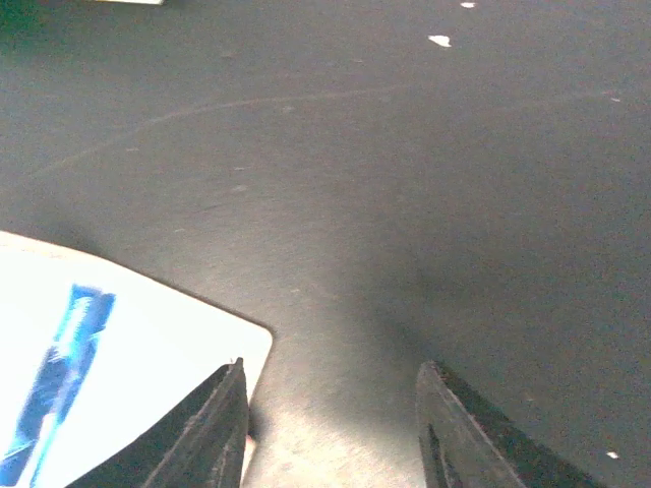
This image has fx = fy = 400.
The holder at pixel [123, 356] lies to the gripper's left.
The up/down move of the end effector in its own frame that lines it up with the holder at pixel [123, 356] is 0.042 m down.
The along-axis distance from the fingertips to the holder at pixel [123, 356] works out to 0.055 m.
